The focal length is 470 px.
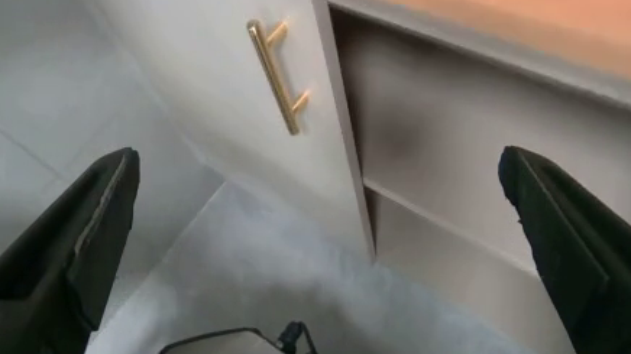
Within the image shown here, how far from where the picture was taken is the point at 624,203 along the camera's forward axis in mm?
526

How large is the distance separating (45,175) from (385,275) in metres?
0.644

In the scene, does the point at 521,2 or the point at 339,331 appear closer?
the point at 521,2

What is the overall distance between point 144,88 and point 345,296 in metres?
0.549

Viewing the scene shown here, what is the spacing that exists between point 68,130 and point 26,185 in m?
0.104

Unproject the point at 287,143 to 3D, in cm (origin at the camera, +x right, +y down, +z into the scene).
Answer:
(-3.7, -4.2, 59.7)

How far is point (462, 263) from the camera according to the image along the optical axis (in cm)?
79.4

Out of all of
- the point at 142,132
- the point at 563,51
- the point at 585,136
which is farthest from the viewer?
the point at 142,132

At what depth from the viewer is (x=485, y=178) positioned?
0.566 metres

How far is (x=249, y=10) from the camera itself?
0.388 meters

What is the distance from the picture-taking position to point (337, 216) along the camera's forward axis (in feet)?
2.404

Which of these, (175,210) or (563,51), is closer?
(563,51)

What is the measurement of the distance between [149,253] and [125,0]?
0.633 meters

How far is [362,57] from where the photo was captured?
67.2 cm

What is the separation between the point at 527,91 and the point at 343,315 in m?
0.544

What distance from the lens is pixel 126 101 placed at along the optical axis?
0.775m

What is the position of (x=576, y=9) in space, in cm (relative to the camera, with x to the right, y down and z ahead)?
(11.4, -7.4, 21.2)

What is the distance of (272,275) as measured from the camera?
999mm

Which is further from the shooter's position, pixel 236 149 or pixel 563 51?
pixel 236 149

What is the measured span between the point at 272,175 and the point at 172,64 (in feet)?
0.783

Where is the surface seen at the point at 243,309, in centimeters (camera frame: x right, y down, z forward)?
(-15.0, 27.4, 97.5)

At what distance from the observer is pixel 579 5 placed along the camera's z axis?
21.3cm

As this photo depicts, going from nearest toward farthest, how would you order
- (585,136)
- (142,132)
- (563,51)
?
(563,51) < (585,136) < (142,132)
